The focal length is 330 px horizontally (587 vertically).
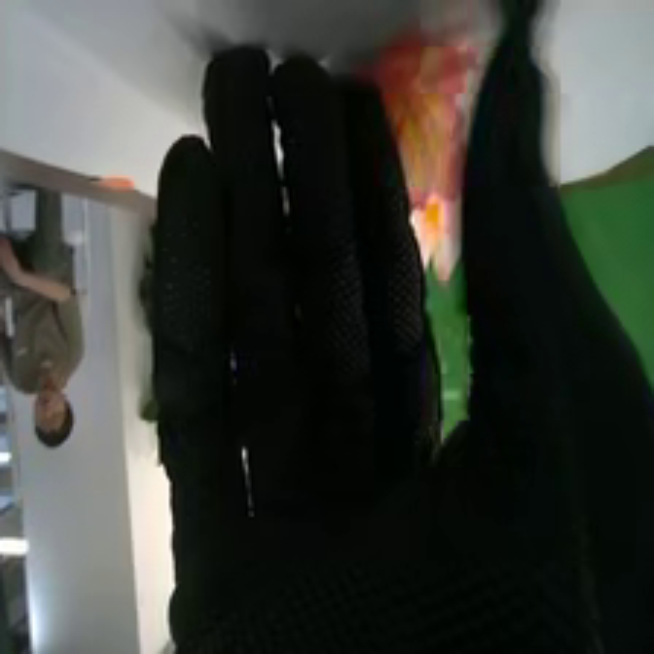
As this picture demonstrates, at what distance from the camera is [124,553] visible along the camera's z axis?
8.199 ft

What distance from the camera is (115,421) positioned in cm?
247.0

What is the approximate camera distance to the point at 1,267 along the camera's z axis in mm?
1824

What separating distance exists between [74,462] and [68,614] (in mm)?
694

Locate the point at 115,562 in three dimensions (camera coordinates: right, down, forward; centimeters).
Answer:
(-164.8, 102.4, 250.7)

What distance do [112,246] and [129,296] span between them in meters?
0.240

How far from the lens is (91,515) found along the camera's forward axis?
2.510 metres

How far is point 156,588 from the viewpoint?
8.876ft

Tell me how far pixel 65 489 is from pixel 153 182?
124.22 inches

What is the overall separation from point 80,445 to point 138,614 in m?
0.862

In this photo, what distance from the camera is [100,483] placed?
2.493 metres

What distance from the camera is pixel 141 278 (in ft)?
8.594

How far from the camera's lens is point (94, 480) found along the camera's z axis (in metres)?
2.496

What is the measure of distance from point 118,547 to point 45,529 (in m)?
0.624

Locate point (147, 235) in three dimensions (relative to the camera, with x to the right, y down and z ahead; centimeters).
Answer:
(-148.9, -41.1, 267.3)

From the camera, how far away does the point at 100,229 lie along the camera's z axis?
2.429 m

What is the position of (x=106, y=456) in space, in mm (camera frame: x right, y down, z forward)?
(-1697, 565, 2482)
